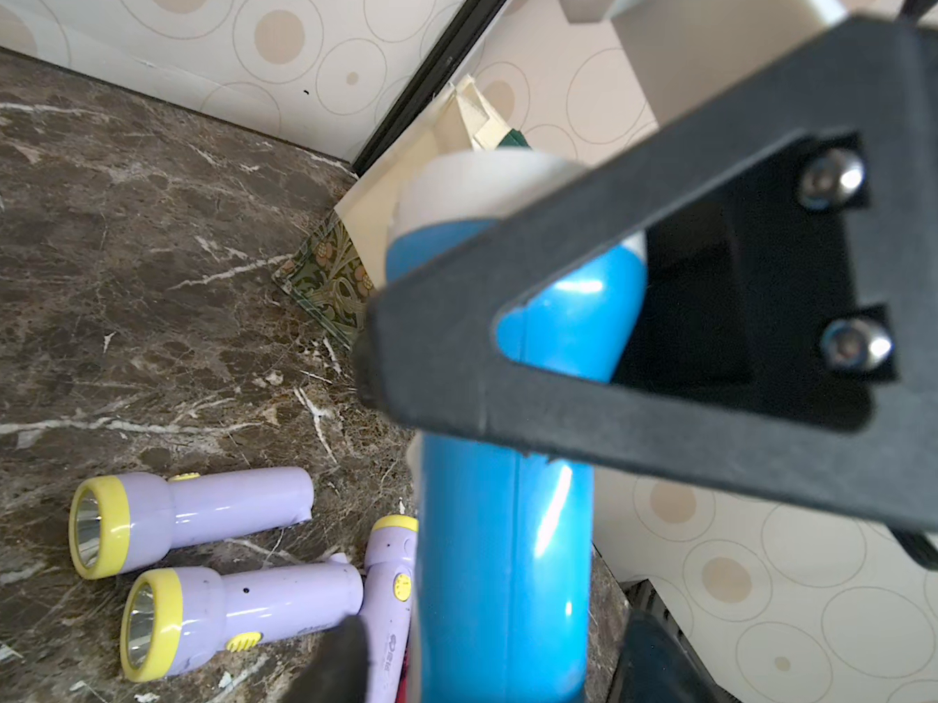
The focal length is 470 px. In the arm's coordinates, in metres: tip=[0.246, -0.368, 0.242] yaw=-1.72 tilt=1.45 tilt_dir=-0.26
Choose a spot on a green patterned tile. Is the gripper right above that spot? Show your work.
Green patterned tile: pixel (329, 275)
Spot straight below the gripper: (494, 639)
Offset right in the image ≈ -0.046 m
Offset up in the image ≈ 0.366 m
Image right, in the arm's axes = (cos(yaw), sin(yaw)) = (cos(-1.72), sin(-1.72)) = (-0.149, -0.989)
Image up, in the arm's axes = (-sin(yaw), cos(yaw)) = (0.989, -0.149)
Move = offset right · image right + offset up · image up = -0.046 · (-0.149, -0.989) + 0.366 · (0.989, -0.149) = (0.369, -0.009) m
Goal = tip + move = (0.246, -0.368) + (0.369, -0.009) = (0.615, -0.377) m
Distance to move = √(0.369² + (-0.009)²) = 0.369 m
Lined up (within 0.02 m)? 0.369 ≥ 0.02, so no
